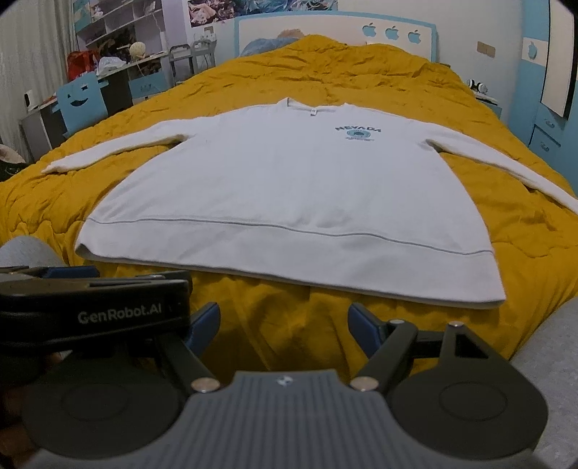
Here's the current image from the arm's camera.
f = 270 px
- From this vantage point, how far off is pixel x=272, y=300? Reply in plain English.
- The camera is 20.6 centimeters from pixel x=272, y=300.
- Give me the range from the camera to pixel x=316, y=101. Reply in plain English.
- 71.4 centimeters or so.
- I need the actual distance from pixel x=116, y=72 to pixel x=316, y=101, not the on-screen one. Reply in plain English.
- Just about 197.4 centimeters.
